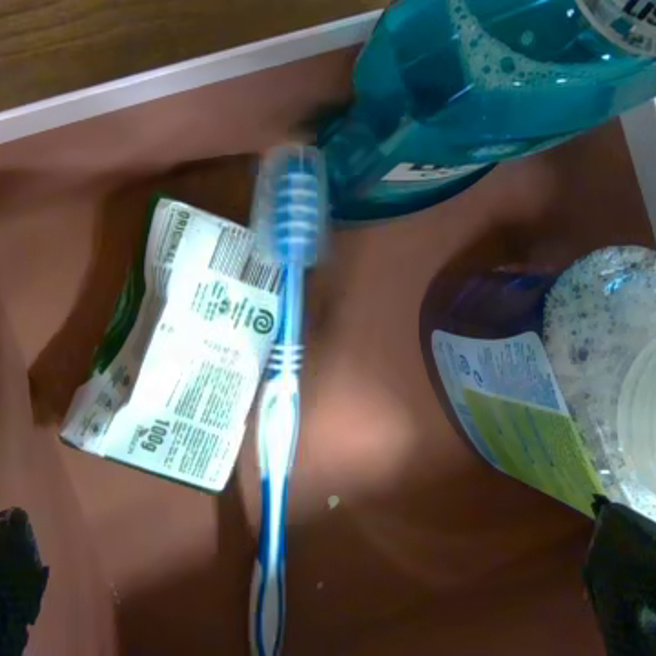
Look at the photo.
[request] If we keep only the pixel columns to the right of the teal mouthwash bottle near (518, 92)'s center, is the green-white packet near (181, 347)'s center kept?
[reply] no
[request] Seen from the camera, is the motion right or left when the hand shifts sideways from where the green-white packet near (181, 347) is to where the teal mouthwash bottle near (518, 92) is?
[reply] right
[request] Judging sizes from this photo as if everything were the same distance away, would you overestimate or underestimate the size of the green-white packet near (181, 347) relative to the teal mouthwash bottle near (518, 92)?
[reply] underestimate
